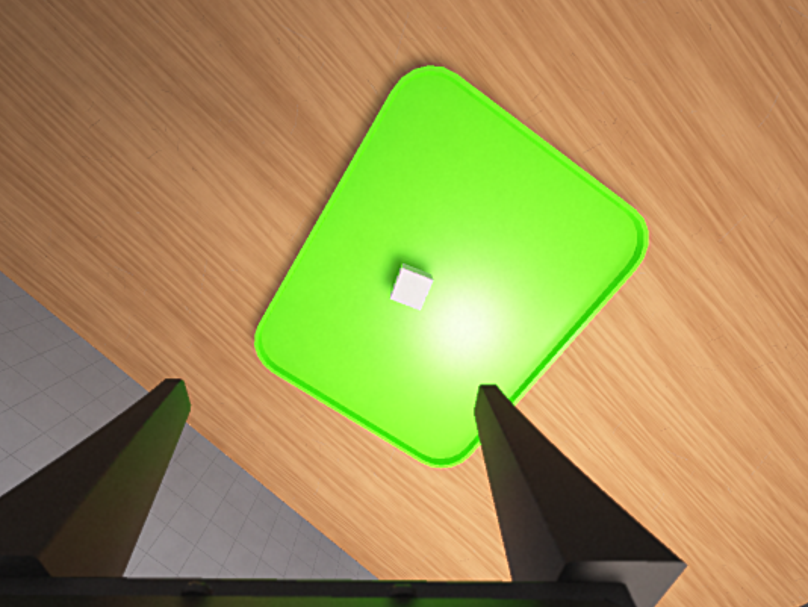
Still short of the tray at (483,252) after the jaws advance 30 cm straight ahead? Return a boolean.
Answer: false
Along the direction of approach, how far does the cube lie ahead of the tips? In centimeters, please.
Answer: About 19.0 cm, forward only.
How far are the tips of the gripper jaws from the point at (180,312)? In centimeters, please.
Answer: About 28.9 cm straight-line.
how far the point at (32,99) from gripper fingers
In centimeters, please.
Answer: I'd put it at 37.2 cm.
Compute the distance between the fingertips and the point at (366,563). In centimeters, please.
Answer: The gap is 38.8 cm.
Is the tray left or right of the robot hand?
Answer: Right for the tray.
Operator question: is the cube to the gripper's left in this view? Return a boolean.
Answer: false
